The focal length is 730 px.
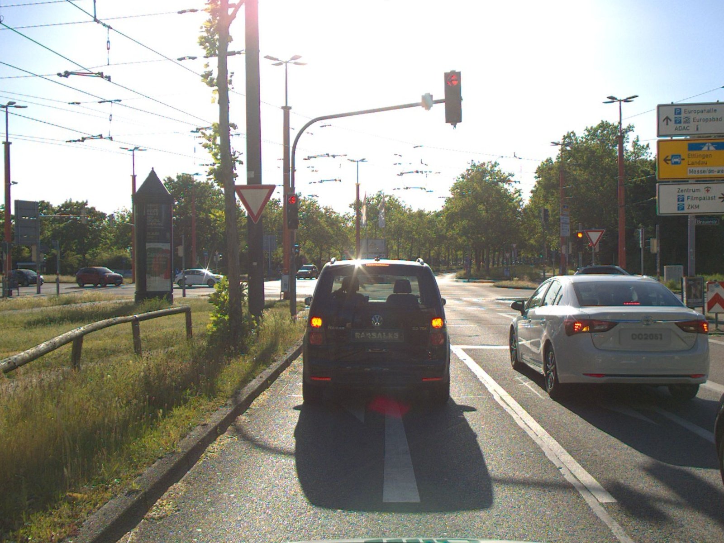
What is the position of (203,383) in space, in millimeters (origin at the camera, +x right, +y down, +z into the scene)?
(-1807, 1221, 8389)

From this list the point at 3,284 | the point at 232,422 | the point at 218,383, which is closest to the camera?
the point at 232,422

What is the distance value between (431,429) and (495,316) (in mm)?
18666

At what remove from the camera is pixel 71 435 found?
4879 mm

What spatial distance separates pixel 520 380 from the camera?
10.3m

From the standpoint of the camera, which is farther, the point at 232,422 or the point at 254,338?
the point at 254,338

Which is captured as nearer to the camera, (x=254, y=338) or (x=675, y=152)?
(x=254, y=338)

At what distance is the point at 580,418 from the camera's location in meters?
7.70

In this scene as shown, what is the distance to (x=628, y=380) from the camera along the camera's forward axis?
8013 mm

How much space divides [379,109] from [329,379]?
10.7 m

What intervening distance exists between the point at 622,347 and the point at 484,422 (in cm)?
190

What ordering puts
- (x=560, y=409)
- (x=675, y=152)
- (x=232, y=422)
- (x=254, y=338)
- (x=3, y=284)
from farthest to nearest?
1. (x=3, y=284)
2. (x=675, y=152)
3. (x=254, y=338)
4. (x=560, y=409)
5. (x=232, y=422)

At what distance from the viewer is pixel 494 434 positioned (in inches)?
271

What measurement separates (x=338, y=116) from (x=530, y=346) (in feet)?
29.8

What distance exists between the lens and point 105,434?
5639mm

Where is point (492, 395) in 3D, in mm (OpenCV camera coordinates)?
(1616, 1457, 8958)

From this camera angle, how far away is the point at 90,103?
73.6ft

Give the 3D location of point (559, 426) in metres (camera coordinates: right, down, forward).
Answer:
(1.93, 1.45, 7.13)

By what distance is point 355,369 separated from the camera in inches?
314

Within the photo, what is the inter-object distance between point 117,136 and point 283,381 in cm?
1427

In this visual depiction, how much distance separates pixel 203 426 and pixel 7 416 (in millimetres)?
1686

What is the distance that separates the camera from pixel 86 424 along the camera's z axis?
6018 millimetres

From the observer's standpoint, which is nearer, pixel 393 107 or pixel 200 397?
pixel 200 397
